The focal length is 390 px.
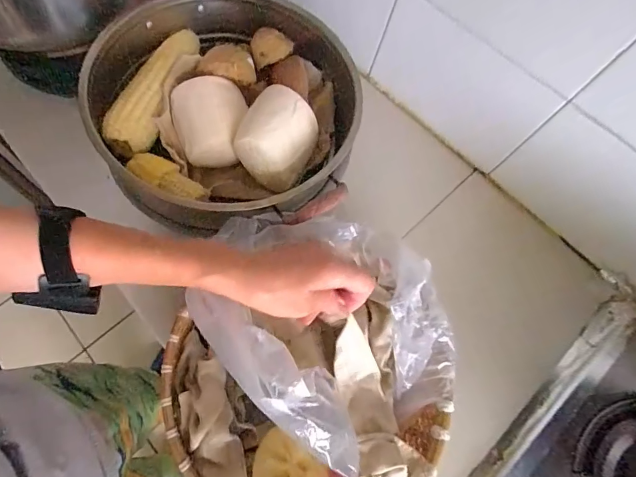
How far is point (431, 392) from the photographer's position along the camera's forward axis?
1.404 ft

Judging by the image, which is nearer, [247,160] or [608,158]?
[247,160]

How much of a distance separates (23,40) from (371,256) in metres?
0.516

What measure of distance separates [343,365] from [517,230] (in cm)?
37.7

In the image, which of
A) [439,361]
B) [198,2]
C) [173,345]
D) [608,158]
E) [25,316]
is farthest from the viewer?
[25,316]

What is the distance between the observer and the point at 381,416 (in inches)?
16.11

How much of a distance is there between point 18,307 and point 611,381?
4.607 ft

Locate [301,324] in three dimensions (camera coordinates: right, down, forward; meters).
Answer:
(-0.022, 0.098, 0.446)

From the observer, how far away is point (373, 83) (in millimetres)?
691

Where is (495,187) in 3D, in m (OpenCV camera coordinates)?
(0.265, -0.078, 0.636)

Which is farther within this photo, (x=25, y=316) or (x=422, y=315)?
(x=25, y=316)

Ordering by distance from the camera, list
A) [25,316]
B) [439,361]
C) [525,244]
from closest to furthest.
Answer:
1. [439,361]
2. [525,244]
3. [25,316]

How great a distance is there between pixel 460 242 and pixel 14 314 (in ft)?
4.081

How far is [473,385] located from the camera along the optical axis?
61.1 cm

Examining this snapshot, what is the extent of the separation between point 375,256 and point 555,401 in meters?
0.299

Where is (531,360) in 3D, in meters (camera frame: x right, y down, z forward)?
(0.295, 0.172, 0.593)

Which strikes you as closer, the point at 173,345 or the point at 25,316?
the point at 173,345

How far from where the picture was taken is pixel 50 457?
307 millimetres

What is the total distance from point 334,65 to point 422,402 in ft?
1.411

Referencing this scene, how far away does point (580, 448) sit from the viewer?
0.509m

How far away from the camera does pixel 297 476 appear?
0.328 meters

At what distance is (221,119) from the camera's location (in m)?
0.450

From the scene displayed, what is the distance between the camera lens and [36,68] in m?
0.512
